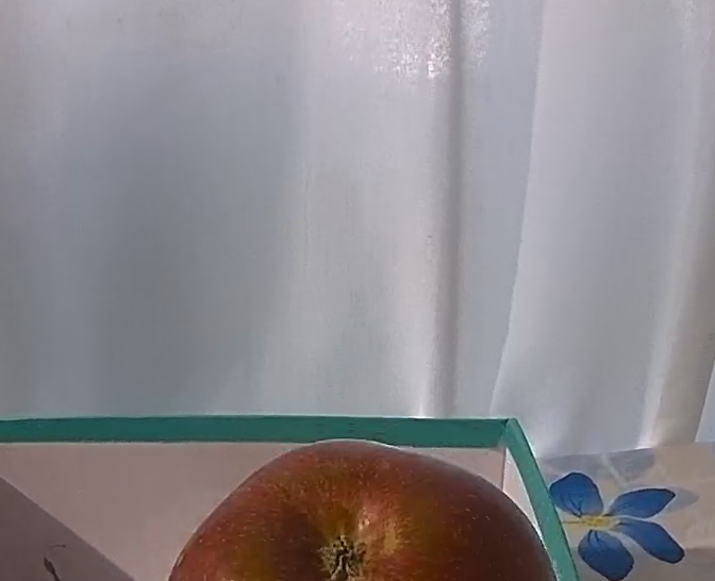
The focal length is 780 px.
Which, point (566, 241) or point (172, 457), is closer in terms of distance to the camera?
point (172, 457)

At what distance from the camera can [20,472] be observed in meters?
0.346

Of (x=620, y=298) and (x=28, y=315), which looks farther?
(x=620, y=298)

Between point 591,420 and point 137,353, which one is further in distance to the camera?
point 591,420

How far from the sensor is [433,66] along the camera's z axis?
1.327 feet

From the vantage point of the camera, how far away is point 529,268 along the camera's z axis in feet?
1.475

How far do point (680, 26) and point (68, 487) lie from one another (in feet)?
1.283

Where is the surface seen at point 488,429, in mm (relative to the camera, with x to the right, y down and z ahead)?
(55, 57, 325)

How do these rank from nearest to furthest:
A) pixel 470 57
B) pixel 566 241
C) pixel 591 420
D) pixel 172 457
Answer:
pixel 172 457
pixel 470 57
pixel 566 241
pixel 591 420

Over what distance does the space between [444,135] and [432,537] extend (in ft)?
1.109

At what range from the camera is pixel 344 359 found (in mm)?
464

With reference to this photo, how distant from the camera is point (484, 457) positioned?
327mm

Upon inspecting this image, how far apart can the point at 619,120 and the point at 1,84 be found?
1.073 ft

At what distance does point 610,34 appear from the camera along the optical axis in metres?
0.397

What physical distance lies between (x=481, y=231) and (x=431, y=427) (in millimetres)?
151

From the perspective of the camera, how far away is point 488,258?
44.7 cm

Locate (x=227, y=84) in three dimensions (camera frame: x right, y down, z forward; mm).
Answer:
(-67, -109, 404)

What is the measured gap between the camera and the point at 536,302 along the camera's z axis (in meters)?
0.458

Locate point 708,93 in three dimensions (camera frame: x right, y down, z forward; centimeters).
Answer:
(19.1, -11.5, 40.2)

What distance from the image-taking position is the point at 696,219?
43.2 cm

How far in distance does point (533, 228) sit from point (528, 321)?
0.058m

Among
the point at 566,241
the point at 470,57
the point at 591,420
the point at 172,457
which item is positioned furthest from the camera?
the point at 591,420

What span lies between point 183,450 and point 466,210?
203mm
